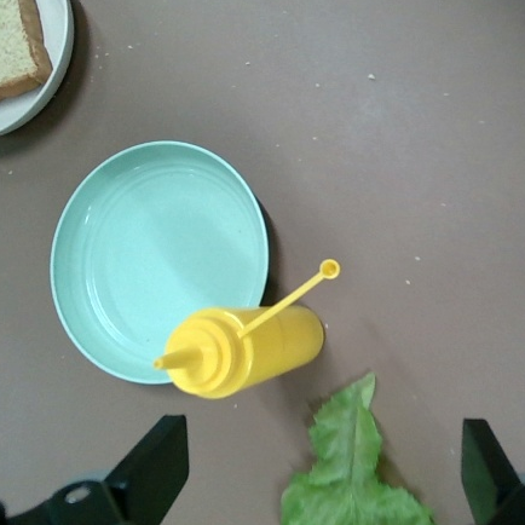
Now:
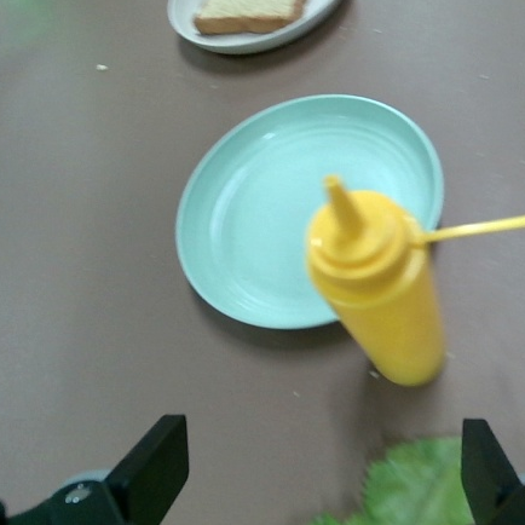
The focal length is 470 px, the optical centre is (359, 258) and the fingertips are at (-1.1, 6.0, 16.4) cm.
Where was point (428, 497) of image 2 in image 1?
[354, 430]
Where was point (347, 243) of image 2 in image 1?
[195, 371]
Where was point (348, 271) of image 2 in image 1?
[208, 385]
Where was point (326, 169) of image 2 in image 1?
[161, 215]
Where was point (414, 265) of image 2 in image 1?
[248, 351]
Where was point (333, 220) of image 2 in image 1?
[178, 359]
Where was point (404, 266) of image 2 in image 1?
[242, 357]
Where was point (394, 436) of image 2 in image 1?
[316, 400]
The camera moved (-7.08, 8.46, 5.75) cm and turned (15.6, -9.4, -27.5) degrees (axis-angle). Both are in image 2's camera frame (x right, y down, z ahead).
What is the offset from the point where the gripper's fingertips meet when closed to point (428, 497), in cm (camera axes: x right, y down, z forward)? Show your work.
In image 1: (354, 430)
Lens distortion: small
With the camera's turn undone = (354, 430) rotated by (-15.6, 9.4, 27.5) degrees = (310, 583)
Parallax in x = 310 - 428 = -118 px
Pixels from centre = 310 - 359 = -49 px
Depth = (focal length * move right - pixels from centre * move ahead) / parallax = (470 * (-7.08) - (-49) * 5.75) / (-118) = (-3327.6 - (-281.75)) / (-118) = -3045.85 / (-118) = 25.8 cm
Right of the camera: about 3.8 cm
Down from the camera: about 13.3 cm
From the fingertips = (right, down, depth) - fingertips = (3.8, 13.3, 25.8) - (-1.1, 6.0, 16.4) = (4.9, 7.3, 9.4) cm
Would closing now pinch that exact spot? no
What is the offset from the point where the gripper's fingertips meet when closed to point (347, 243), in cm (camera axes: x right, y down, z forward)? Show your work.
In image 1: (195, 371)
Lens distortion: small
With the camera's turn undone = (195, 371) rotated by (-15.6, 9.4, 27.5) degrees = (201, 427)
Parallax in y = 427 - 243 = 184 px
Pixels from centre = 427 - 258 = 169 px
Depth = (focal length * move down - pixels from centre * move ahead) / parallax = (470 * 8.46 - 169 * 5.75) / 184 = (3976.2 - 971.75) / 184 = 3004.45 / 184 = 16.3 cm
Right of the camera = (x - centre x) * depth / focal length = (347 - 359) * 16.3 / 470 = -0.4 cm
Down from the camera = (y - centre y) * depth / focal length = (243 - 258) * 16.3 / 470 = -0.5 cm
From the fingertips = (right, down, depth) - fingertips = (-0.4, -0.5, 16.3) - (-1.1, 6.0, 16.4) = (0.7, -6.5, -0.1) cm
Would closing now pinch that exact spot? no
